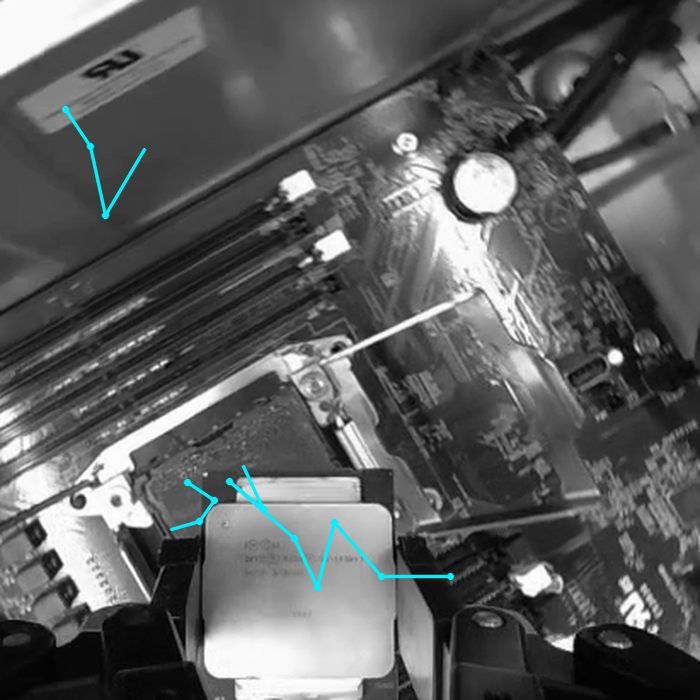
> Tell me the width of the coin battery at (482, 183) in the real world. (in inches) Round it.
I'd say 1 in.
